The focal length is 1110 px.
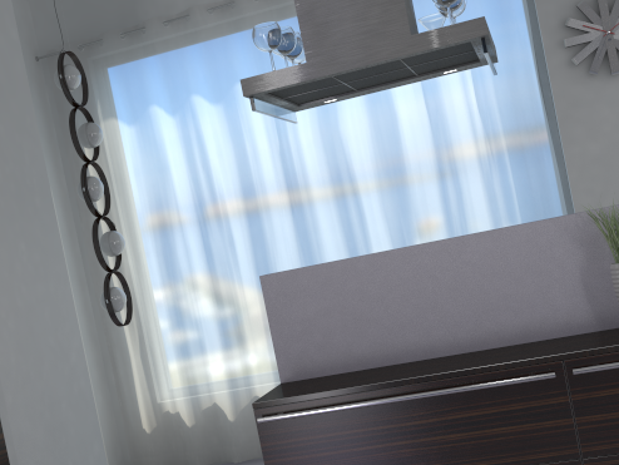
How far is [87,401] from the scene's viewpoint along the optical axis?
548 cm

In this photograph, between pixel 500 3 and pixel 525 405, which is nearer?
pixel 525 405

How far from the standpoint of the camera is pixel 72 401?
531 cm

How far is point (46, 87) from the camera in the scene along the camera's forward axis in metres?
7.92

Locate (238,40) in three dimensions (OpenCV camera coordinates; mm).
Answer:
(-481, -1282, 7561)

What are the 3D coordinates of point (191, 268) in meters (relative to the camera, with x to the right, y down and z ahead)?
(-0.82, 0.25, 7.68)

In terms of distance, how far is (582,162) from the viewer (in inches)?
278

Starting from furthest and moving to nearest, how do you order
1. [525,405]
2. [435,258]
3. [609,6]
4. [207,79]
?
[207,79], [609,6], [435,258], [525,405]

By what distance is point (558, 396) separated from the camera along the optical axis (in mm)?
3842

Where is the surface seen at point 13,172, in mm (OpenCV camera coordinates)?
(-1408, -290, 5207)

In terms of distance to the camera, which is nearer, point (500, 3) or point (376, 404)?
point (376, 404)

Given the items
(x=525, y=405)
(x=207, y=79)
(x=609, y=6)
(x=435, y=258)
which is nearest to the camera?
(x=525, y=405)

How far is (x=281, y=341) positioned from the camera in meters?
4.52

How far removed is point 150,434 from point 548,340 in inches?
162

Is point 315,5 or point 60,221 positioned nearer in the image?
point 315,5

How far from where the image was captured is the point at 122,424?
7.88 meters

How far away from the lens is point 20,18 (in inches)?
305

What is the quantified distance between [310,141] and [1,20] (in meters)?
2.56

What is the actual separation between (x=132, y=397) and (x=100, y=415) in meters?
0.26

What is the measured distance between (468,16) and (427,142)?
81 centimetres

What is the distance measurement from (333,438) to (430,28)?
2.04m

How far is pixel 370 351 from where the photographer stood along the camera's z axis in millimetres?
4445

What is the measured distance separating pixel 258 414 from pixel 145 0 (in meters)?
4.44
